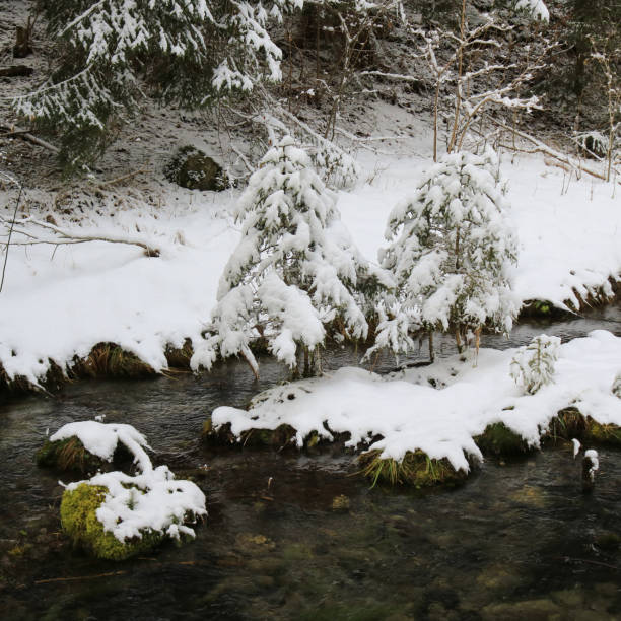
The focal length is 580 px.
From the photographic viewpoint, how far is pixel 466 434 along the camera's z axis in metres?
5.36

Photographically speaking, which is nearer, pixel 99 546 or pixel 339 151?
pixel 99 546

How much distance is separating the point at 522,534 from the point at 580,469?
3.96 ft

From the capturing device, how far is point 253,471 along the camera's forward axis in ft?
17.7

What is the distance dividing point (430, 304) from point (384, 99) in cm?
1498

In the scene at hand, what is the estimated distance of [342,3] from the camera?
13.2 metres

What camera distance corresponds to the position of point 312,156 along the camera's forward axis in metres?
13.2

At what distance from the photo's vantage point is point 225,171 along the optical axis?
44.1 feet

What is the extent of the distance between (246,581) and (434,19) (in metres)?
19.0

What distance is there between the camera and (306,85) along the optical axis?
1614 cm

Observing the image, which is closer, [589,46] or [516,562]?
[516,562]

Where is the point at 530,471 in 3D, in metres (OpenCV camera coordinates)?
(1.94, 1.42, 5.14)

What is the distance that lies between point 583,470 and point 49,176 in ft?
39.3

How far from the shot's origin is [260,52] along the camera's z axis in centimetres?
1089

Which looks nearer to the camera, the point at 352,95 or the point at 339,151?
the point at 339,151

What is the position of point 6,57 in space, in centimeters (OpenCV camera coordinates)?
(-798, -665, 1527)

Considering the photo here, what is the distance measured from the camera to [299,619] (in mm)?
3557

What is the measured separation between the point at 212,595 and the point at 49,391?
4622 millimetres

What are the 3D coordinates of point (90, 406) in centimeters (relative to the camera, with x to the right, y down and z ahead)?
(-263, 115, 696)

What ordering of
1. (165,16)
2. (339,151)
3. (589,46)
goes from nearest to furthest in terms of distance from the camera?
(165,16)
(339,151)
(589,46)

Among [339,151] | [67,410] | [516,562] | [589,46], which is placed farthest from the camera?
[589,46]

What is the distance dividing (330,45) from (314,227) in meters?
14.1

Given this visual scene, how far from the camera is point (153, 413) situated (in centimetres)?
674
